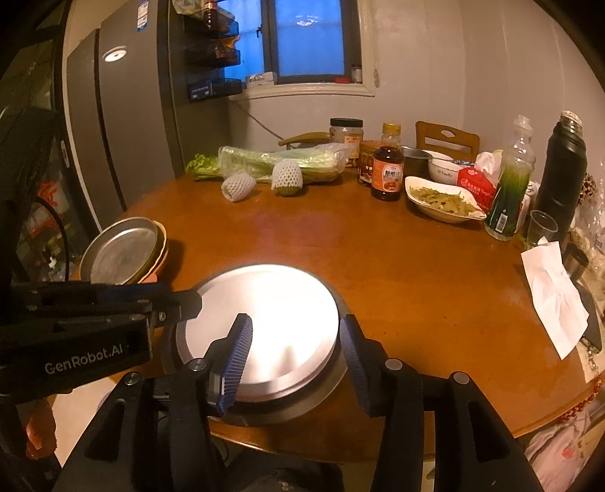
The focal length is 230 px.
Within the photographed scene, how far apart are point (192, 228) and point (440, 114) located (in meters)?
1.547

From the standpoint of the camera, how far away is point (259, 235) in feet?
1.118

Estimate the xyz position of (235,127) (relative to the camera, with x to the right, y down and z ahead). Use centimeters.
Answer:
(-41.9, -87.3, 134.5)

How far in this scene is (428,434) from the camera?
0.118 meters

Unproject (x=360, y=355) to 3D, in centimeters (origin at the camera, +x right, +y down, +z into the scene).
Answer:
(2.4, 3.7, 8.2)

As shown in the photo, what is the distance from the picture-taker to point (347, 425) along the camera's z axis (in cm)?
13.8

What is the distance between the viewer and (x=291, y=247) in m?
0.315

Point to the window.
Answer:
(308, 38)

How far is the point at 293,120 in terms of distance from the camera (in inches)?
50.99

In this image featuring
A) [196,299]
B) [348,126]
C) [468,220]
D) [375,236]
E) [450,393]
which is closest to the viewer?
[450,393]

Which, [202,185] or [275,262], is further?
[202,185]

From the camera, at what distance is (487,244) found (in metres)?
0.303

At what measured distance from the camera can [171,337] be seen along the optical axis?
0.154 meters

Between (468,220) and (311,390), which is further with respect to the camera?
(468,220)

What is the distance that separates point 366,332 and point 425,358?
0.205 ft

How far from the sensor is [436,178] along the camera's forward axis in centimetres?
48.4

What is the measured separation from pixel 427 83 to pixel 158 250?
1.588m

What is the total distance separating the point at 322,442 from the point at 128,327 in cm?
14.7
